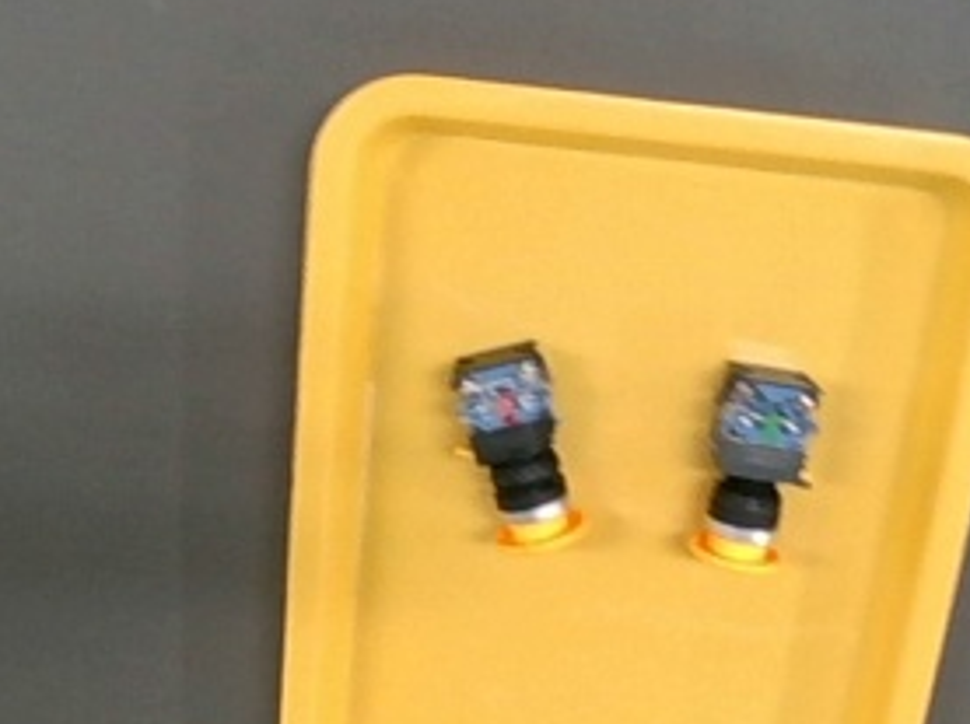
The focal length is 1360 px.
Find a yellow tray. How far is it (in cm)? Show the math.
Position in the image: (611, 708)
Edge pixels: (297, 460), (966, 527)
Size in pixels = √((966 - 297)² + (527 - 460)²) = 672 px
Real size ≈ 26.3 cm
Depth = focal length · real size / size in pixels = 1360 · 26.3 / 672 = 53.2 cm
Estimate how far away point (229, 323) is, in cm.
53.7
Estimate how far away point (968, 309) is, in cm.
51.0
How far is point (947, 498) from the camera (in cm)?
52.8
